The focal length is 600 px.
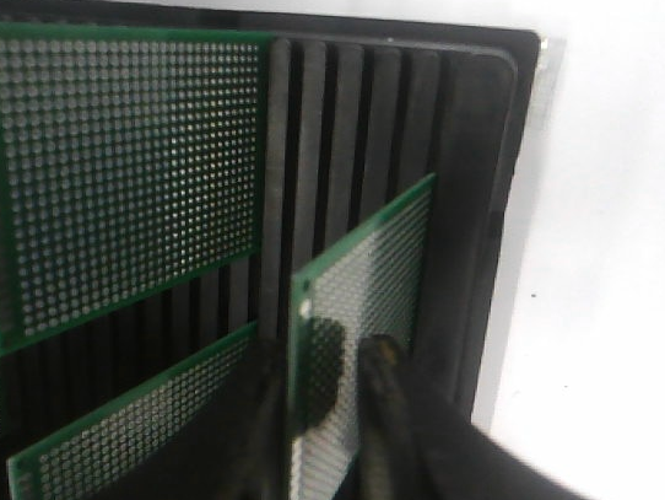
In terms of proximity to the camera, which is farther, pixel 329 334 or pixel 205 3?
pixel 205 3

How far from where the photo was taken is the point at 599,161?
0.175 meters

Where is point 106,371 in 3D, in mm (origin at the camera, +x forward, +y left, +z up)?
(201, 76, -41)

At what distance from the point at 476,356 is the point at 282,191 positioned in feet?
0.239

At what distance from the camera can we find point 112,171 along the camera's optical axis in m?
0.125

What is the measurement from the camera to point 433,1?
176mm

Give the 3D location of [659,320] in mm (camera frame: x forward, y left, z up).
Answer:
(181, -96, -20)

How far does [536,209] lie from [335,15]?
0.276ft

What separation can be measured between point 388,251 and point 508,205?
6.7 cm

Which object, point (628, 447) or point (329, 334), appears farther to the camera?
point (628, 447)

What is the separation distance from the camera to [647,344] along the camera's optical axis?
183 mm

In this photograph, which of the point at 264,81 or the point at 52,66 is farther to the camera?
the point at 264,81

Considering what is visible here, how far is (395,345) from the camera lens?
11.3 centimetres

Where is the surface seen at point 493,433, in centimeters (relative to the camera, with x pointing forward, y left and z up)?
(20.2, -5.3, -6.0)

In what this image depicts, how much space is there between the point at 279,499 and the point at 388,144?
0.089 metres

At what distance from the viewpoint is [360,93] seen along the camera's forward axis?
0.153 m

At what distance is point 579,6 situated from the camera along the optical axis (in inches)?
6.57

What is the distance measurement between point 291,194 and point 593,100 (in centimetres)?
8.9

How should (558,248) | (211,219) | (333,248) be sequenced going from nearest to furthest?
1. (333,248)
2. (211,219)
3. (558,248)

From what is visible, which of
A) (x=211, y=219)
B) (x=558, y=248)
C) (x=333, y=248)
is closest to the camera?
(x=333, y=248)

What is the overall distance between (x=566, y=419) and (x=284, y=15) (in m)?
0.154

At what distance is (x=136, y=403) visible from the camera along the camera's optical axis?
14.9cm

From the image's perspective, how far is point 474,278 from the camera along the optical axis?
6.37 inches
